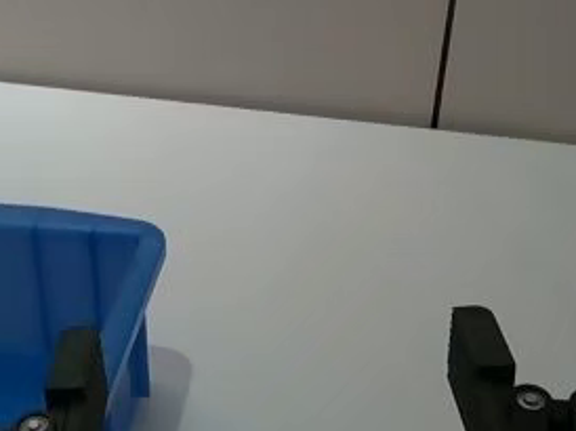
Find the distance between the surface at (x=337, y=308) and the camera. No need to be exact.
roughly 40 cm
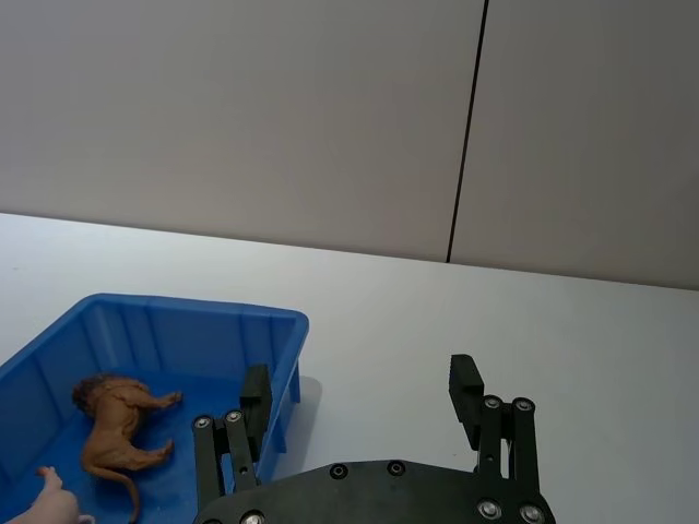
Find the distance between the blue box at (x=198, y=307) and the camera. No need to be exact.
roughly 32 cm
